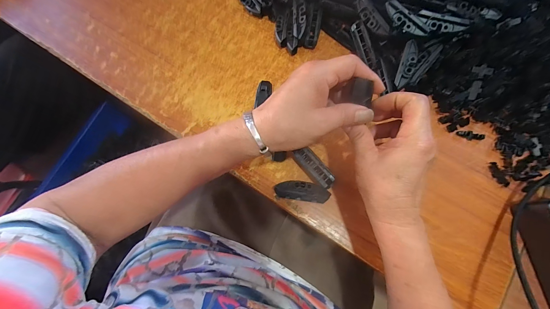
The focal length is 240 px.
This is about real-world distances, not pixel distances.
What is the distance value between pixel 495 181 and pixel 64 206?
0.503 metres

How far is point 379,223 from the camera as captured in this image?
23.4 centimetres

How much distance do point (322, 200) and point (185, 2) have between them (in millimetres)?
407

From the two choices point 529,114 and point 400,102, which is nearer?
point 400,102

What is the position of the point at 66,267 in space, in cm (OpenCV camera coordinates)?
(-17.0, 9.3, 20.0)

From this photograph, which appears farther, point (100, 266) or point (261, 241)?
point (100, 266)

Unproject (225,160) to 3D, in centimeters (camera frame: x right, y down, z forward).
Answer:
(-4.9, 0.5, 24.0)

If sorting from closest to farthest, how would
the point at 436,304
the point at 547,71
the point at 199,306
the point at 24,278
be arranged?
the point at 24,278 → the point at 436,304 → the point at 199,306 → the point at 547,71

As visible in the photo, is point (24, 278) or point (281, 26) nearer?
point (24, 278)

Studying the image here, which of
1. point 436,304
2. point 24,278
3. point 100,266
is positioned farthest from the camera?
point 100,266

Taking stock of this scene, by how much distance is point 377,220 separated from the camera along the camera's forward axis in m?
0.235

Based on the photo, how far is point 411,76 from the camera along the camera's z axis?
1.165 feet

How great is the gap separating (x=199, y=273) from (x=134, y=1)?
47.1cm

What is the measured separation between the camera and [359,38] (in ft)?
1.222

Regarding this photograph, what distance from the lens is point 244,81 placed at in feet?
1.256

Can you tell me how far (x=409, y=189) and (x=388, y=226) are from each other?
3.9 cm

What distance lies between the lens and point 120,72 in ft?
1.286

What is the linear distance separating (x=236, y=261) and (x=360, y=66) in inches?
12.31

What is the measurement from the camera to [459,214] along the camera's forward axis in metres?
0.320

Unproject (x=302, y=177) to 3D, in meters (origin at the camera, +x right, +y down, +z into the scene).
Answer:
(0.038, 0.032, 0.339)

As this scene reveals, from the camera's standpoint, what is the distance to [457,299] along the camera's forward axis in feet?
0.964

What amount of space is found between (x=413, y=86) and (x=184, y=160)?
340 mm

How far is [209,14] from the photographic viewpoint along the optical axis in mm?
420
